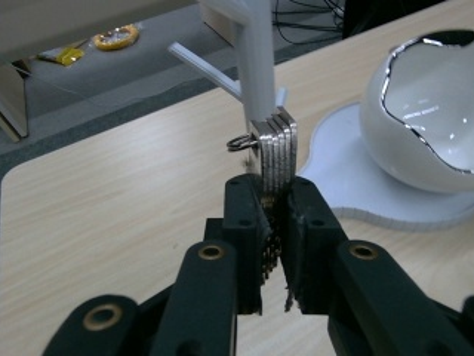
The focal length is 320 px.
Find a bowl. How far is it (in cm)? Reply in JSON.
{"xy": [458, 114], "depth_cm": 29.3}
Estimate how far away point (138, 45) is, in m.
1.73
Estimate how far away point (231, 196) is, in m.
0.09
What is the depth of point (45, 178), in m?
0.36
